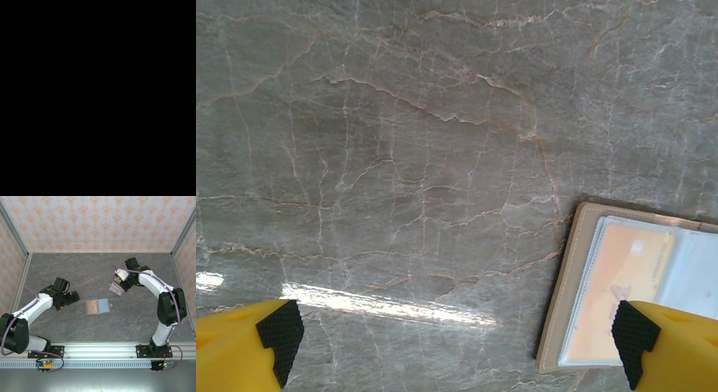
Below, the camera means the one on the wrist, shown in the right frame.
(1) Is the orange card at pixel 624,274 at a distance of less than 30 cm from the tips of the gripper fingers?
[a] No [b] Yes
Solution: [b]
